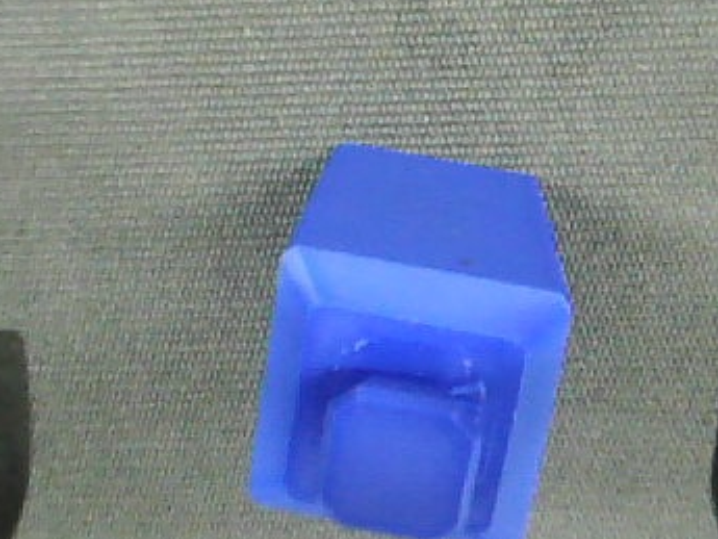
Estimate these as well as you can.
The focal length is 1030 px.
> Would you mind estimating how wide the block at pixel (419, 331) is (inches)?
1.7in
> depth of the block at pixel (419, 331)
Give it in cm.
15.2cm
